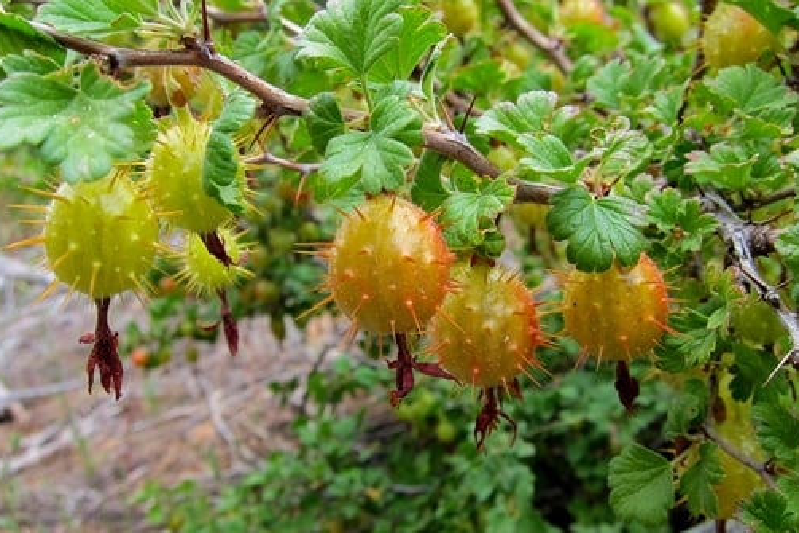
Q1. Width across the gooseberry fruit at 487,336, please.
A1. 1.5 centimeters.

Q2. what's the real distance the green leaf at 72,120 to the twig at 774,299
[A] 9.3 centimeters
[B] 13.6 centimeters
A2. A

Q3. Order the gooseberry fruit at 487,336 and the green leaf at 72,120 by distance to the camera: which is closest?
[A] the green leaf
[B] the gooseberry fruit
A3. A

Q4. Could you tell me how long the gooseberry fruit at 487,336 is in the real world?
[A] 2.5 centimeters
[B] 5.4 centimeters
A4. A

